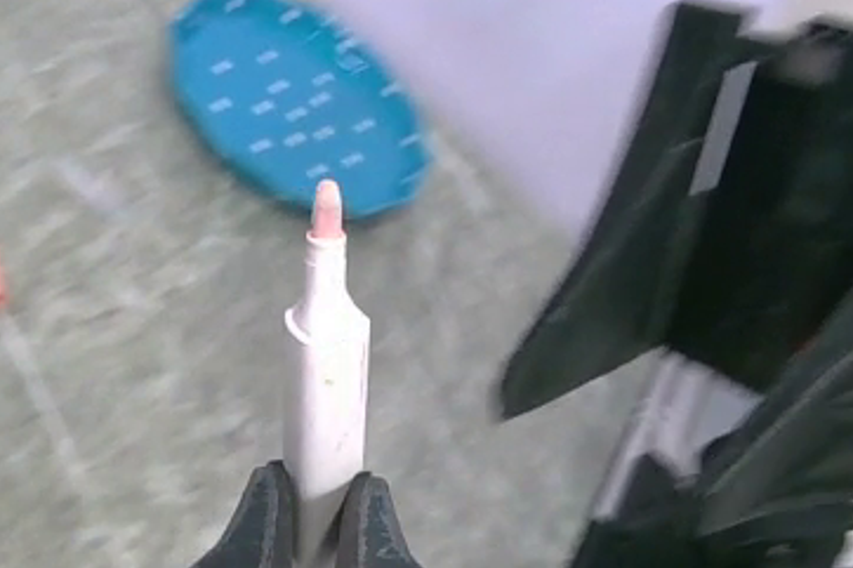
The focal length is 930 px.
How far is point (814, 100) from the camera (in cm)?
23.4
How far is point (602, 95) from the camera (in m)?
0.723
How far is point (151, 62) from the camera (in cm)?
59.2
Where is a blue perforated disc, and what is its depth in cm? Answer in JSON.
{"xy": [281, 90], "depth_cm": 63.1}
